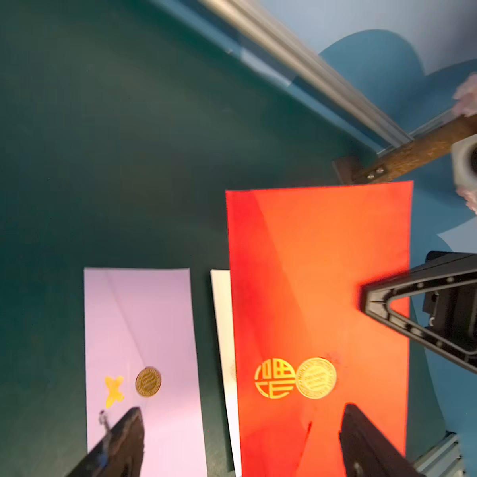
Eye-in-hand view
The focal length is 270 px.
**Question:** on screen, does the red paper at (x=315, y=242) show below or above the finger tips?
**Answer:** above

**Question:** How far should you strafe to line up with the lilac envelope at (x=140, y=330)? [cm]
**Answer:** 10.4 to the left

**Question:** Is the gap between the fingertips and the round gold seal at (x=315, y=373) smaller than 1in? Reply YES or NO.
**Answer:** NO

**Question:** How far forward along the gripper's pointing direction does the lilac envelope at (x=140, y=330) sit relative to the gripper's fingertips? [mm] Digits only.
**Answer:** 152

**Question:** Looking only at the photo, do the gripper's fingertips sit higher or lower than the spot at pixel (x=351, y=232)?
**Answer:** lower

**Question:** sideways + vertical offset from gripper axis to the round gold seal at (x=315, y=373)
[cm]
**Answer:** 4.2 to the right, then 3.6 down

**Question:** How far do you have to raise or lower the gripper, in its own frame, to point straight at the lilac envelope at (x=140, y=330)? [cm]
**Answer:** 9.6 down

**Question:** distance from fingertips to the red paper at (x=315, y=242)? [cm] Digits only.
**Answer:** 8.8

